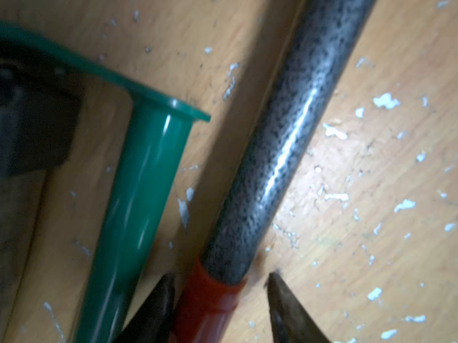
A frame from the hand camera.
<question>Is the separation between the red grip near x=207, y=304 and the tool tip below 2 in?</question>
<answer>Yes</answer>
